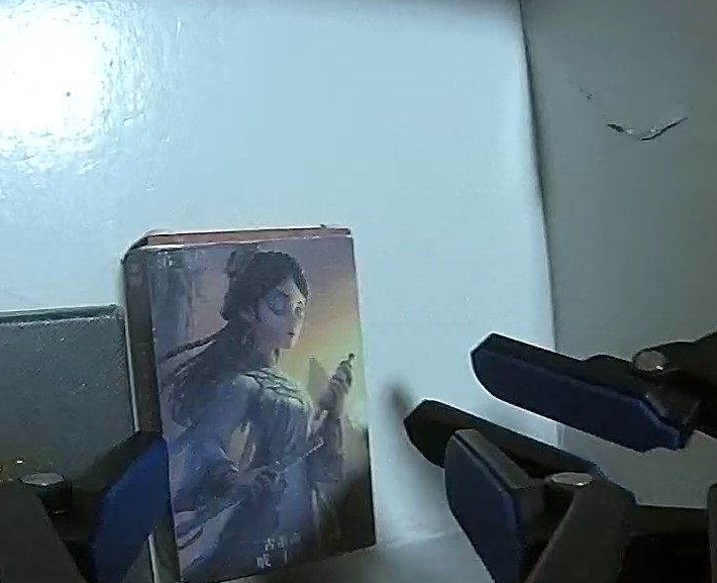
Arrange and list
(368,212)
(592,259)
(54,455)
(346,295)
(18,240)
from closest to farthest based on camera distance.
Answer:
(54,455), (18,240), (346,295), (368,212), (592,259)

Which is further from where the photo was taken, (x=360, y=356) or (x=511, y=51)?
(x=511, y=51)

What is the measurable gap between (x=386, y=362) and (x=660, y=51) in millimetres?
130

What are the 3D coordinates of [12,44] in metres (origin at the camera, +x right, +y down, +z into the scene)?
(-0.088, -0.063, 0.170)

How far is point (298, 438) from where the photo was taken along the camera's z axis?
186mm

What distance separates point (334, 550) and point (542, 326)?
111 mm

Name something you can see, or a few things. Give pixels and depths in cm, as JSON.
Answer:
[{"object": "card box", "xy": [259, 401], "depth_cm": 18.1}]

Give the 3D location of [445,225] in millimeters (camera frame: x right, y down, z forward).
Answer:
(28, -21, 235)

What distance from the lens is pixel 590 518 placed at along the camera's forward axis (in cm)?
9.1

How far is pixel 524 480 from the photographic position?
110 millimetres

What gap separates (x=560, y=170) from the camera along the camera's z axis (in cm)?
25.9

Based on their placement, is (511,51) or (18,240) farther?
(511,51)

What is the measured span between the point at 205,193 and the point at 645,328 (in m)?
0.143

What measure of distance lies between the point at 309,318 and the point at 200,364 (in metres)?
0.031

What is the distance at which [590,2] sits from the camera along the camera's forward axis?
23.7cm

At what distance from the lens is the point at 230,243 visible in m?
0.178

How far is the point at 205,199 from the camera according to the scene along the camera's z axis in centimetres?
19.6

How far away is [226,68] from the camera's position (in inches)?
7.90
